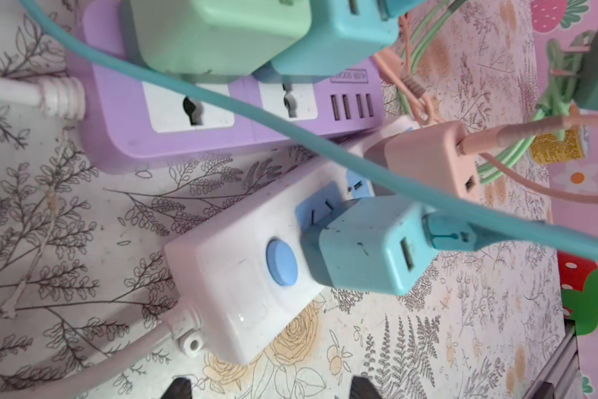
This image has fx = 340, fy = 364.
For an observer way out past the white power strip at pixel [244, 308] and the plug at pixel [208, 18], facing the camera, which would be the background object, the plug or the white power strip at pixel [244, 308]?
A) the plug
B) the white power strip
A
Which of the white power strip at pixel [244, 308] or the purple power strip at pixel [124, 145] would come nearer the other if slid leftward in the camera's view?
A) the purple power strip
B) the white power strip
B
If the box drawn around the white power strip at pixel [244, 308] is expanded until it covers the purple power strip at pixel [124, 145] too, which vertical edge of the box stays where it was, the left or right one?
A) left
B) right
B
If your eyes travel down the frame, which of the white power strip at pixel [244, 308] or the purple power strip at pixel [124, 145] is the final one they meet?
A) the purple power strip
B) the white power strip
B
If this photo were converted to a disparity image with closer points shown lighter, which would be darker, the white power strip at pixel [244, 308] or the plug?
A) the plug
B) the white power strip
B
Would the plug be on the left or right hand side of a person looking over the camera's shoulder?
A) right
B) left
B
